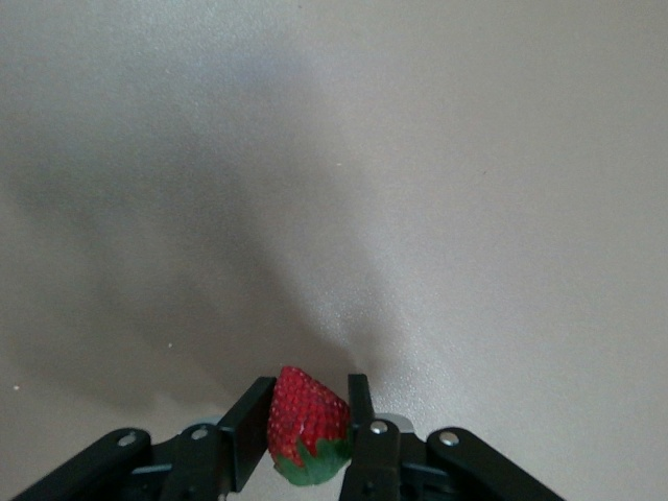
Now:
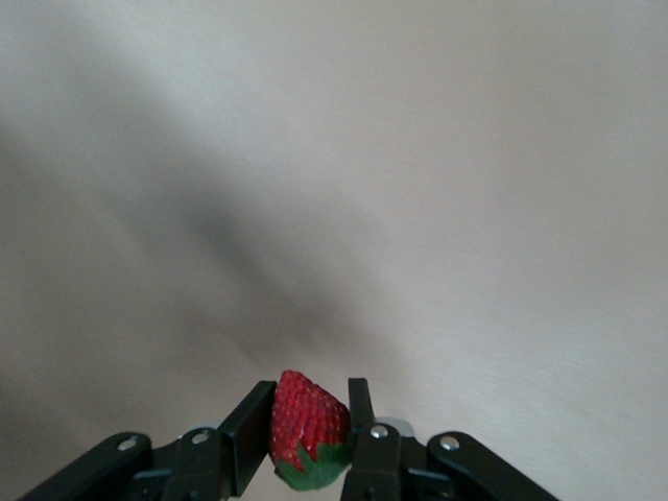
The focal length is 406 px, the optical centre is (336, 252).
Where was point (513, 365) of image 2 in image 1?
[152, 27]
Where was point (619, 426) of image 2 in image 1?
[276, 146]
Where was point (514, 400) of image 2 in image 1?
[142, 76]
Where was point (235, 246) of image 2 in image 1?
out of view
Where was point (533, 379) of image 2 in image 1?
[178, 56]
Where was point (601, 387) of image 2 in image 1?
[267, 91]
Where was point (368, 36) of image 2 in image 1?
out of view
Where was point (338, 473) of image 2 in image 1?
moved
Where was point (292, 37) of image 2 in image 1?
out of view
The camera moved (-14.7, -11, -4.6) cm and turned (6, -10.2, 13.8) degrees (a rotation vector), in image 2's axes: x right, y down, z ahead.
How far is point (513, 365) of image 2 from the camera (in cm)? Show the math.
Same point in image 1: (152, 27)
Lens distortion: small
Without the rotation = (152, 27) rotated by (-6, 10.2, -13.8) degrees = (201, 128)
Disparity in x = 201 - 513 = -312 px
Pixels from centre = 201 - 336 = -135 px
Depth = (focal length * move right - pixels from centre * move ahead) / disparity = (406 * (-14.7) - (-135) * (-4.6)) / (-312) = (-5968.2 - 621) / (-312) = -6589.2 / (-312) = 21.1 cm
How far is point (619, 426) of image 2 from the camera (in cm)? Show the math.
Same point in image 1: (276, 146)
Lens distortion: small
Without the rotation = (276, 146) rotated by (-6, 10.2, -13.8) degrees = (331, 199)
Disparity in x = 331 - 619 = -288 px
Pixels from centre = 331 - 336 = -5 px
Depth = (focal length * move right - pixels from centre * move ahead) / disparity = (406 * (-14.7) - (-5) * (-4.6)) / (-288) = (-5968.2 - 23) / (-288) = -5991.2 / (-288) = 20.8 cm
